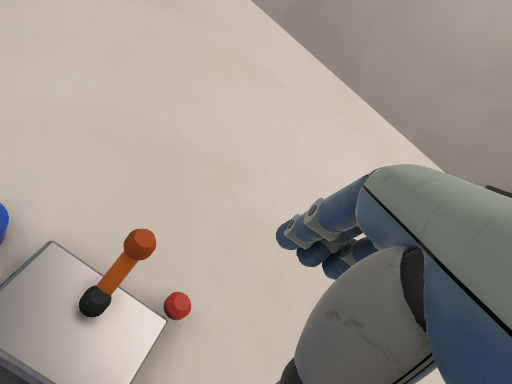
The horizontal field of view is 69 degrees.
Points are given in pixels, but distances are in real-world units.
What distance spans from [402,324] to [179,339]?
1.252 ft

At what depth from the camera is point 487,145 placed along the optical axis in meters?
1.838

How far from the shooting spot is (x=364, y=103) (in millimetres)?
1074

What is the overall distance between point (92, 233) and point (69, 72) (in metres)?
0.255

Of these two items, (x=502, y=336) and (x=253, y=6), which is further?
(x=253, y=6)

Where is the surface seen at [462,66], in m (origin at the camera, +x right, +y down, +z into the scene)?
(0.932, -0.567, 1.668)

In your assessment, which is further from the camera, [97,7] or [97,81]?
[97,7]

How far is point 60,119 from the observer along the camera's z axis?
47.4 cm

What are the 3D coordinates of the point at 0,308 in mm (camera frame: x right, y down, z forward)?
(-206, 94, 298)

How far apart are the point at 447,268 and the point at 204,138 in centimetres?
56.6

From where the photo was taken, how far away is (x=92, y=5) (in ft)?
2.073

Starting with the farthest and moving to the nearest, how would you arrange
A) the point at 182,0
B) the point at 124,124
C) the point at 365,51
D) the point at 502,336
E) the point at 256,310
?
1. the point at 365,51
2. the point at 182,0
3. the point at 124,124
4. the point at 256,310
5. the point at 502,336

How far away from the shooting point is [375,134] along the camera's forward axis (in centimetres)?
99.9

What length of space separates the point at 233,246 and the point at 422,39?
1573 millimetres

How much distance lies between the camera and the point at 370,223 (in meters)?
0.097

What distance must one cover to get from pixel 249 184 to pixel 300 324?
0.230 meters

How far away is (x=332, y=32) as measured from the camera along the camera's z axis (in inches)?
69.38

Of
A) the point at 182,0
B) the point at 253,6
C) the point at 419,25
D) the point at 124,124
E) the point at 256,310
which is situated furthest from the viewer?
the point at 419,25

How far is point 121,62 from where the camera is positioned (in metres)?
0.595

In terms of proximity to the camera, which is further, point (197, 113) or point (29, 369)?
point (197, 113)

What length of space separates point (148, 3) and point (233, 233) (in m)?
0.509

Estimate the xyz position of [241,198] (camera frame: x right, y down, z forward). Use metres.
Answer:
(-0.023, 0.010, 0.580)

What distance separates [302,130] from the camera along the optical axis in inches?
31.35
